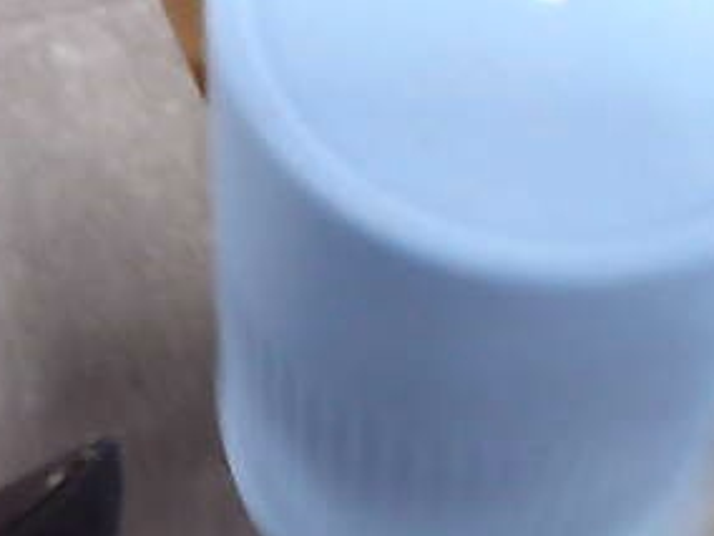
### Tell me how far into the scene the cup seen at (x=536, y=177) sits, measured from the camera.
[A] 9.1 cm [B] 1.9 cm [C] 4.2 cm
A

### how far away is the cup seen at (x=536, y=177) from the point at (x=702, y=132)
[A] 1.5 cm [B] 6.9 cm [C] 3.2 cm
A

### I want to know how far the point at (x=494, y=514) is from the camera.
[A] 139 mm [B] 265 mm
A

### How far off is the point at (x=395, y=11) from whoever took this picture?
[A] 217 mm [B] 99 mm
B

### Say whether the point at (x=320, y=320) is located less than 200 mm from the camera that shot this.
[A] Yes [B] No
A

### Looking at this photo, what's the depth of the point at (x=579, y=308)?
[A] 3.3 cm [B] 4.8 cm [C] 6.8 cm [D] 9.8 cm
D

